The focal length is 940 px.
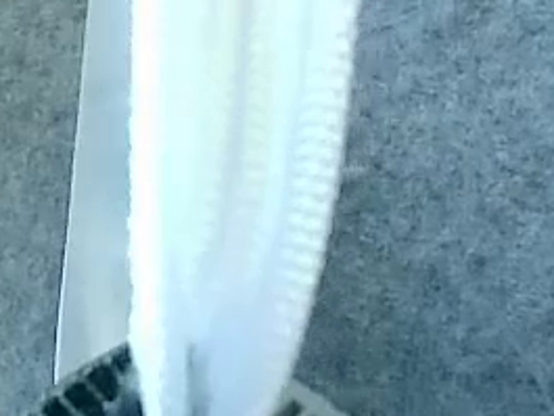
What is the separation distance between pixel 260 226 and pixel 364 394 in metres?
0.16

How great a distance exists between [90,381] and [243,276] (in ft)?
0.10

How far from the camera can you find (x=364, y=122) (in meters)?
0.28

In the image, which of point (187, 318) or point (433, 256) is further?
point (433, 256)

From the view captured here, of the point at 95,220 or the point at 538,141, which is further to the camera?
the point at 95,220

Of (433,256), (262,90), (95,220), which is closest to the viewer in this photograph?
(262,90)

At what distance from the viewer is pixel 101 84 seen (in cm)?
32.0

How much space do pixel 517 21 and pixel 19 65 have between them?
0.561 feet

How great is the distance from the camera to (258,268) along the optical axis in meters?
0.11

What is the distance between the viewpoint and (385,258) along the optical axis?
0.870 feet

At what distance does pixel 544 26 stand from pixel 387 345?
0.10 m

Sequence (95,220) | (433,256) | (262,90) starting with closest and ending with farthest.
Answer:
(262,90), (433,256), (95,220)

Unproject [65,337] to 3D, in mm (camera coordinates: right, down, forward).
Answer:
(-66, 41, 292)

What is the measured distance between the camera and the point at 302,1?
9.8 centimetres

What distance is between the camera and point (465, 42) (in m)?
0.28

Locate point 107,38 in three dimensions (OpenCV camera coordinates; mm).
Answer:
(-59, -59, 326)

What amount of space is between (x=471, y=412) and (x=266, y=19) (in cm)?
17.1

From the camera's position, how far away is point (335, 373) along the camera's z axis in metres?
0.26

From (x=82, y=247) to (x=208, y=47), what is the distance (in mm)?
214

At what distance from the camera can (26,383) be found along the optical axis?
291mm

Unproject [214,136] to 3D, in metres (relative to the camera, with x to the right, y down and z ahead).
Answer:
(-0.007, -0.008, 0.100)

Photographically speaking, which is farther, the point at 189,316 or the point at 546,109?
the point at 546,109

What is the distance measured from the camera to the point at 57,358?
11.43 inches
